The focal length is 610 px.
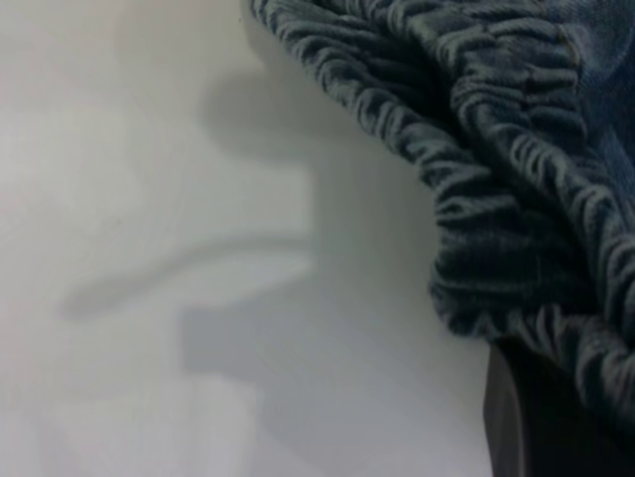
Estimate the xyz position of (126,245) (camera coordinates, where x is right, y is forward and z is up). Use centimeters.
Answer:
(-6.0, 18.5, 0.0)

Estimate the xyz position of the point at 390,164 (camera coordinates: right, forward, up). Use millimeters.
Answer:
(21, 189, 25)

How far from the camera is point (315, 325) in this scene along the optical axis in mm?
189

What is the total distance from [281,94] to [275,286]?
0.194ft

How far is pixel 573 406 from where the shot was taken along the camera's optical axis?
0.335 ft

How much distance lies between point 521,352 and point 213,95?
0.388 ft

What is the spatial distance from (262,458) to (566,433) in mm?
117

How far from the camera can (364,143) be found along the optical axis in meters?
0.19

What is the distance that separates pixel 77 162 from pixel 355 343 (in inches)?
3.95

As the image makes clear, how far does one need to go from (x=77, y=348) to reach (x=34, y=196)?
0.155 ft

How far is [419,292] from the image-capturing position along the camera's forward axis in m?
0.19

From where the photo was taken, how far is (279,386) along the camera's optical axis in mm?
188

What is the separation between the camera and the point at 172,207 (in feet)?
0.61

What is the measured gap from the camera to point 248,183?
0.613ft

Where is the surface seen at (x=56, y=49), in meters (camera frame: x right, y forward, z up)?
(-0.080, 0.182, 0.058)

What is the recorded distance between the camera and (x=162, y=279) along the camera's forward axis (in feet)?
0.61

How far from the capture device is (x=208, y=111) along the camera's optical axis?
186 mm
